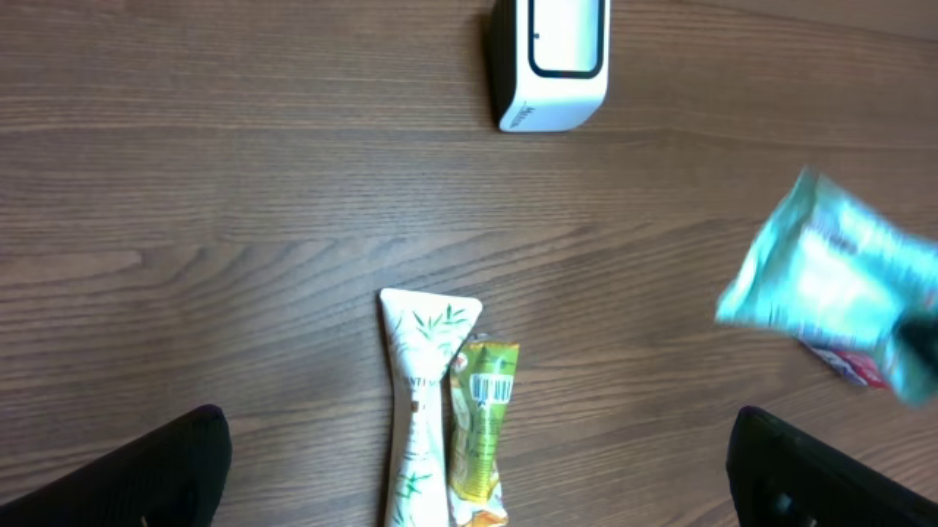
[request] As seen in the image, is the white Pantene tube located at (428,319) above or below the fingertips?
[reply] The white Pantene tube located at (428,319) appears above the fingertips in the image.
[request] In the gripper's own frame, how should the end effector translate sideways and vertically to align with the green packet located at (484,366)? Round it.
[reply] The in-plane displacement from the gripper axis to the green packet located at (484,366) amounts to 1 cm right and 15 cm down.
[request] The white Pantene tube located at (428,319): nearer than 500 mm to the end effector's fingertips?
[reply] yes
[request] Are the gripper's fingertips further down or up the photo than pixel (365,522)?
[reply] In the photo, the gripper's fingertips appear further up.
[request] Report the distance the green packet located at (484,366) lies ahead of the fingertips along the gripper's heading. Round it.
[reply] I'd say 21 cm.
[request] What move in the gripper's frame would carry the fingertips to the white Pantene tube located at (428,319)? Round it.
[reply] It's 3 cm left, 13 cm down and 24 cm forward in the gripper's frame.
